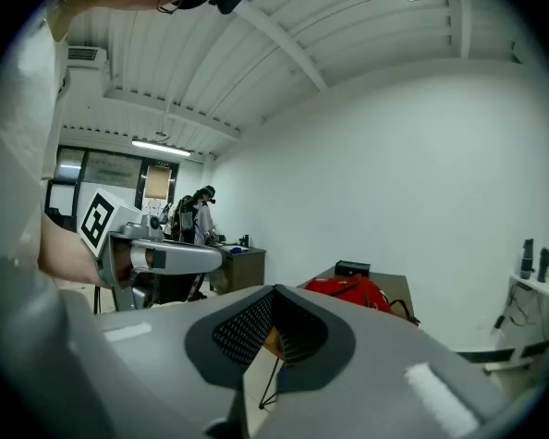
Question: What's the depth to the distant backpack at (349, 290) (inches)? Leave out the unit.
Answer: 17

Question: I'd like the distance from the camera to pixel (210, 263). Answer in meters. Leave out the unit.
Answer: 0.15

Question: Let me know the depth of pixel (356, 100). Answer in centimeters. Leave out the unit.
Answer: 105

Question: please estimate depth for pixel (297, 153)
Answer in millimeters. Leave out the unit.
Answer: 1593

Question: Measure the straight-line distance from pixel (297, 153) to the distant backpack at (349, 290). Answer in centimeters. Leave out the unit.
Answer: 157

